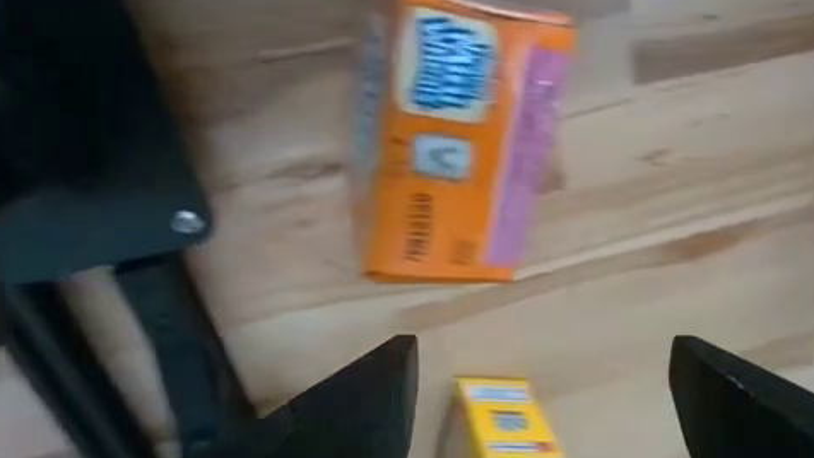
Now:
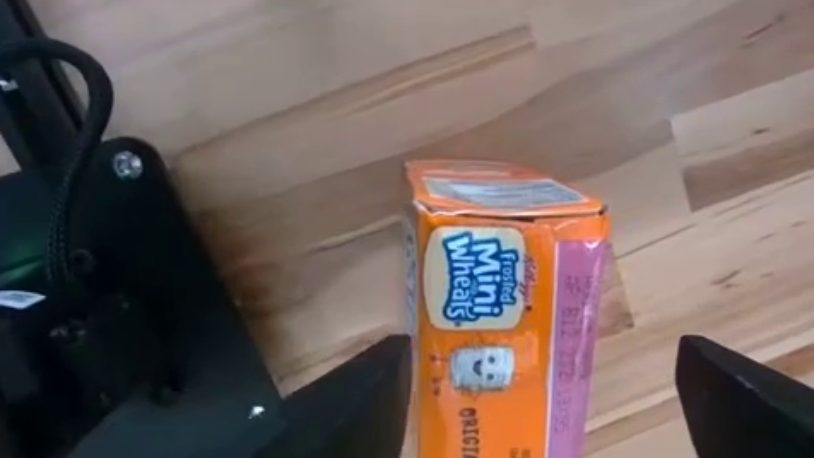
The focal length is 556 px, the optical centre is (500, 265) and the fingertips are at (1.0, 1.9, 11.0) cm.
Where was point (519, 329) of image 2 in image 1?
[480, 125]
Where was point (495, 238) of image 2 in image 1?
[469, 29]
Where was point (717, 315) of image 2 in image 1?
[638, 189]
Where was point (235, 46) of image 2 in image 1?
out of view
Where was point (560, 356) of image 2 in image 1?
[513, 159]
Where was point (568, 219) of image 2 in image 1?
[541, 26]
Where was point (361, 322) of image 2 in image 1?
[302, 144]
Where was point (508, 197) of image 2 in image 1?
[484, 0]
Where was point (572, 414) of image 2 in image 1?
[515, 218]
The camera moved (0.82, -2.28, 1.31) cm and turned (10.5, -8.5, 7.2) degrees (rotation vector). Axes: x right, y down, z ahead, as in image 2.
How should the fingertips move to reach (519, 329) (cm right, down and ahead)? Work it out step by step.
Same point in image 1: (480, 125)
Lens distortion: small
Corrected for the turn = (480, 125) rotated by (-10.5, 8.5, -7.2) degrees = (551, 228)
Shift in y = 228 − 329 = -101 px
Pixels from centre = 228 − 265 = -37 px
Depth = (focal length × move down − pixels from centre × move ahead) ÷ shift = (556 × (-2.28) − (-37) × 1.31) ÷ (-101) = (-1267.68 − (-48.47)) ÷ (-101) = -1219.21 ÷ (-101) = 12.1 cm
Right of the camera = (x − centre x) × depth ÷ focal length = (519 − 500) × 12.1 ÷ 556 = 0.4 cm
Down from the camera = (y − centre y) × depth ÷ focal length = (329 − 265) × 12.1 ÷ 556 = 1.4 cm
Offset = (right, down, depth) − fingertips = (0.4, 1.4, 12.1) − (1.0, 1.9, 11.0) = (-0.6, -0.5, 1.1) cm
Between the fingers? maybe
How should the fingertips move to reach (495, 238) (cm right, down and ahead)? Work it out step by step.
Same point in image 1: (469, 29)
Lens distortion: small
Corrected for the turn = (469, 29) rotated by (-10.5, 8.5, -7.2) degrees = (530, 142)
Shift in y = 142 − 238 = -96 px
Pixels from centre = 142 − 265 = -123 px
Depth = (focal length × move down − pixels from centre × move ahead) ÷ shift = (556 × (-2.28) − (-123) × 1.31) ÷ (-96) = (-1267.68 − (-161.13)) ÷ (-96) = -1106.55 ÷ (-96) = 11.5 cm
Right of the camera = (x − centre x) × depth ÷ focal length = (495 − 500) × 11.5 ÷ 556 = -0.1 cm
Down from the camera = (y − centre y) × depth ÷ focal length = (238 − 265) × 11.5 ÷ 556 = -0.6 cm
Offset = (right, down, depth) − fingertips = (-0.1, -0.6, 11.5) − (1.0, 1.9, 11.0) = (-1.1, -2.5, 0.5) cm
Between the fingers? no
